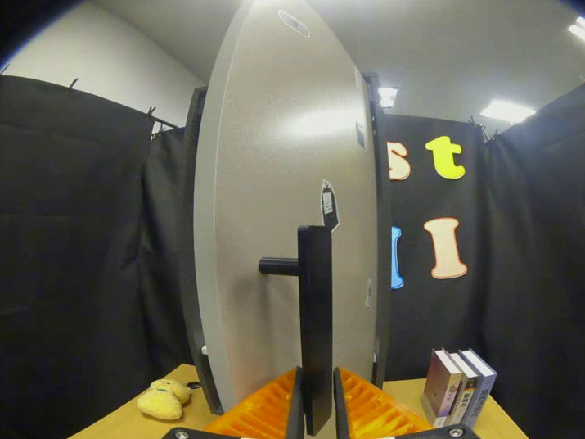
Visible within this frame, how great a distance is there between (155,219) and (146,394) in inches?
31.13

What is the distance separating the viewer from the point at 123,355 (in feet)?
2.546

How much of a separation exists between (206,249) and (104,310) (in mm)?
1043

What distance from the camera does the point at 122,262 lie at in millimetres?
921

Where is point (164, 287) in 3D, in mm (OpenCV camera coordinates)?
(-559, 311, 1005)

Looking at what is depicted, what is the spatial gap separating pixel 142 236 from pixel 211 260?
1.144 meters

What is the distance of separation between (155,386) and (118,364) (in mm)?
399

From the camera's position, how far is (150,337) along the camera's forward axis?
0.936m

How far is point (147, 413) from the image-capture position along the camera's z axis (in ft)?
1.437

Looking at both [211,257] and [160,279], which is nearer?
[211,257]

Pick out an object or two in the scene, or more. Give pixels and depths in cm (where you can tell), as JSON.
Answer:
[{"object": "tall light-grey cabinet door", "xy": [277, 221]}, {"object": "wooden table", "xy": [121, 438]}, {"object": "small yellow plush toy", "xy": [164, 400], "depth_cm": 48.1}]

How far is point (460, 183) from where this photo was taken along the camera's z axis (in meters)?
1.007

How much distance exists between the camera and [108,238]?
0.882 meters

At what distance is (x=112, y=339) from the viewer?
2.489ft

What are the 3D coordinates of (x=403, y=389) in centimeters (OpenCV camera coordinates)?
(34.7, 62.6, 62.3)

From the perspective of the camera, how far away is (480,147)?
3.233 feet
